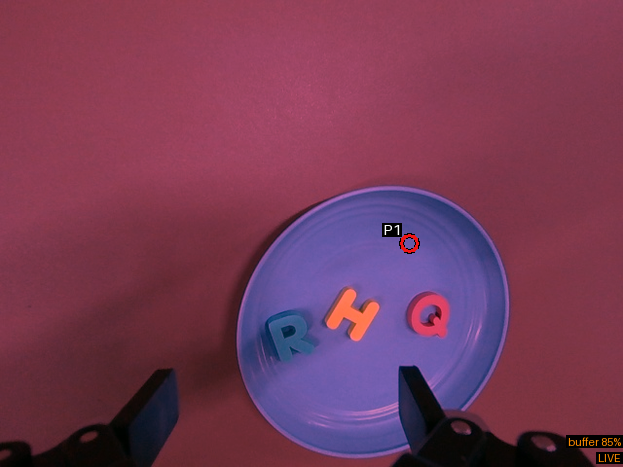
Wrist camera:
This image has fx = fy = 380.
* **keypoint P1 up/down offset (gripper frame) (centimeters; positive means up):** 4.1
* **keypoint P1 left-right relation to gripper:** right
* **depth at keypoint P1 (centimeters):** 27.3
